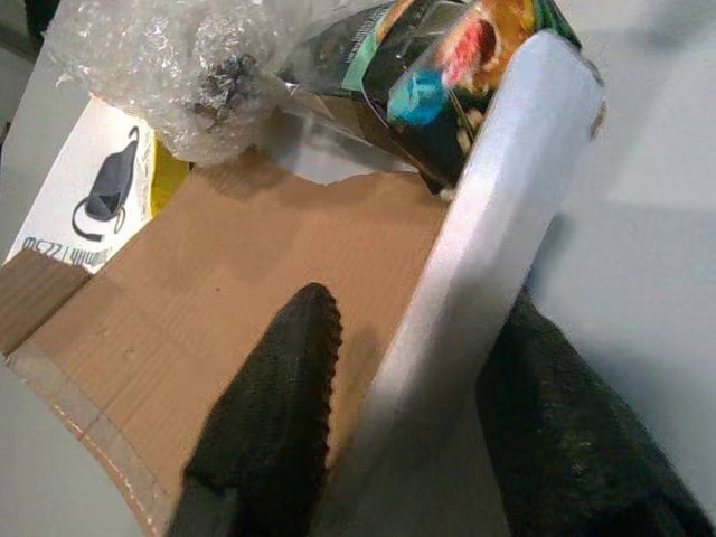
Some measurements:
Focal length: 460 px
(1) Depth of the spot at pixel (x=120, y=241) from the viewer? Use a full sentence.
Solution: Relative to the camera, the spot at pixel (x=120, y=241) sits at a depth of 23.1 centimetres.
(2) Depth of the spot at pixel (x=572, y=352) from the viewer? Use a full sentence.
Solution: Relative to the camera, the spot at pixel (x=572, y=352) sits at a depth of 7.4 centimetres.
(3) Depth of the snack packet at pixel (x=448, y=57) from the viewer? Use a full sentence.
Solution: Relative to the camera, the snack packet at pixel (x=448, y=57) sits at a depth of 9.5 centimetres.
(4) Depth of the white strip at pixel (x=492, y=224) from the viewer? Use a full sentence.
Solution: Relative to the camera, the white strip at pixel (x=492, y=224) sits at a depth of 6.7 centimetres.
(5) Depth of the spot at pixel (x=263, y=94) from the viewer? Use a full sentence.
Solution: Relative to the camera, the spot at pixel (x=263, y=94) sits at a depth of 17.4 centimetres.
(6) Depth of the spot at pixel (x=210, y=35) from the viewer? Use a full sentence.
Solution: Relative to the camera, the spot at pixel (x=210, y=35) sits at a depth of 15.6 centimetres.
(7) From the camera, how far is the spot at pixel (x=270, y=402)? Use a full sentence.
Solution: The picture puts the spot at pixel (x=270, y=402) at a depth of 6.7 centimetres.
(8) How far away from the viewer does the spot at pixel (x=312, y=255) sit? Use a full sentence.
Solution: From where the picture was taken, the spot at pixel (x=312, y=255) is about 16.6 centimetres away.
